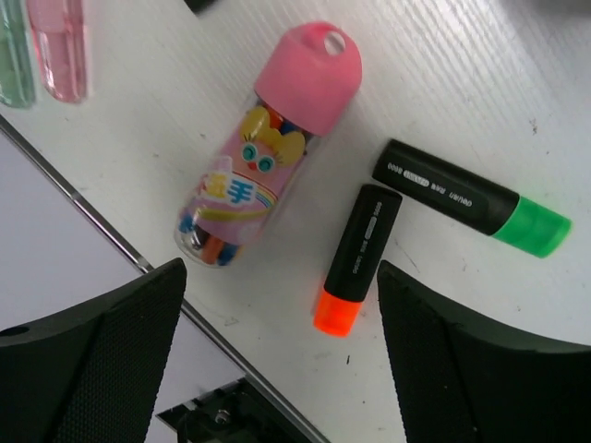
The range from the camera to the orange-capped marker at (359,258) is 216 millimetres.
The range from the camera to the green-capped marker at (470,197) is 187 millimetres.
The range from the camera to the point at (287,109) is 157 millimetres.
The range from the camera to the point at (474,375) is 69 millimetres.
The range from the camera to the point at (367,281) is 223 millimetres.
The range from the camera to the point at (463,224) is 209 millimetres.
